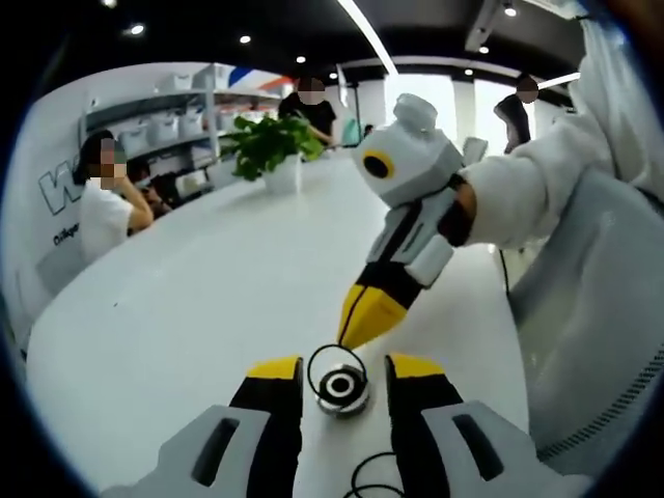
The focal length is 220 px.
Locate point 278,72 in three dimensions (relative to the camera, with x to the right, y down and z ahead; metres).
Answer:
(-1.083, -3.259, 2.863)

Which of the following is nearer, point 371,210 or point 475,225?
point 475,225

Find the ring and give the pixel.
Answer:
[334, 350]

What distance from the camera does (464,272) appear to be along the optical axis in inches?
10.26

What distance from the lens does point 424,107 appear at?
0.419 feet

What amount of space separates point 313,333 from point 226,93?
276.8 centimetres

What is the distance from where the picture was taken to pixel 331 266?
30.6cm

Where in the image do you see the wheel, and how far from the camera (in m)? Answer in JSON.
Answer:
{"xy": [342, 387], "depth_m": 0.134}

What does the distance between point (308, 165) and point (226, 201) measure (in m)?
0.78

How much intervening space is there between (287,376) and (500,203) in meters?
0.20

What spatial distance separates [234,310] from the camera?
0.776ft

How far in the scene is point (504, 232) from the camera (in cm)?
16.5

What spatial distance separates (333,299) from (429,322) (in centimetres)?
10.8

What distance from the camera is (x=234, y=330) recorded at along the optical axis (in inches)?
8.25

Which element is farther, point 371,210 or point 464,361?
point 371,210

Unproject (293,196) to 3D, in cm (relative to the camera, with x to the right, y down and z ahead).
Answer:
(-14.4, -17.9, 67.2)

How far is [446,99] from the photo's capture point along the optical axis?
349.0 centimetres

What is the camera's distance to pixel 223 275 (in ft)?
1.00

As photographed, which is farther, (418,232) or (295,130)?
(295,130)
